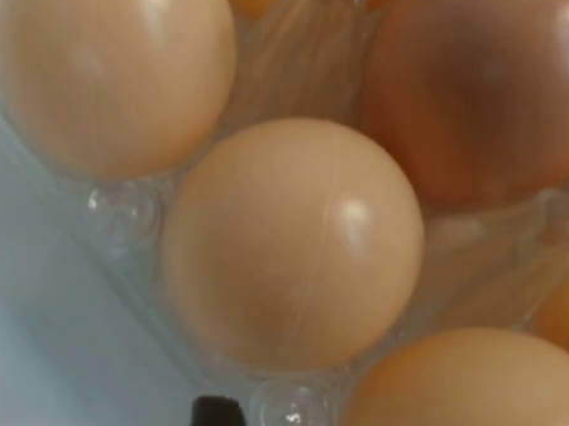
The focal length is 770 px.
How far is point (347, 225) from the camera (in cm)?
12.4
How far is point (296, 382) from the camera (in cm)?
16.7
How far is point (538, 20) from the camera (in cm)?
12.1
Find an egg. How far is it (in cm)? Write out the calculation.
Position in the image: (292, 244)
Opposite edges: (252, 367), (333, 124)
Apparent span = sqrt((333 - 252)^2 + (367 - 124)^2) = 256 px
Real span ≈ 4.5 cm
Distance = focal length * real span / apparent span = 770 * 4.5 / 256 = 13.5 cm
